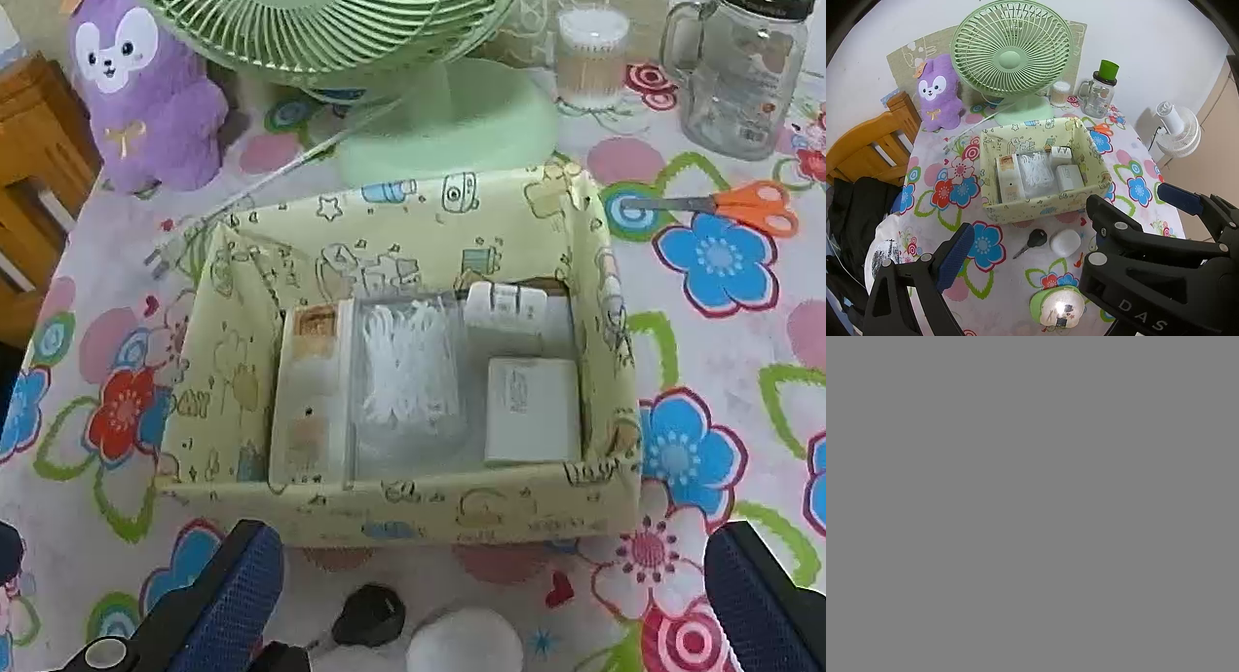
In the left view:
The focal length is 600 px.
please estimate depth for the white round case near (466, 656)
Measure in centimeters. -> Approx. 24.2 cm
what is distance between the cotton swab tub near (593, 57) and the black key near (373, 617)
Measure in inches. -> Approx. 15.7 in
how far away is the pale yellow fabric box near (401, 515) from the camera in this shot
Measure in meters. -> Approx. 0.225 m
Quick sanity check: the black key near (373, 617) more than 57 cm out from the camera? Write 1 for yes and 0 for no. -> 0
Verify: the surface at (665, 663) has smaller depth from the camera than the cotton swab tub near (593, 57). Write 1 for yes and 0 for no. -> 1
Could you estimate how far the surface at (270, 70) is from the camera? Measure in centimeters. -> Approx. 30.2 cm
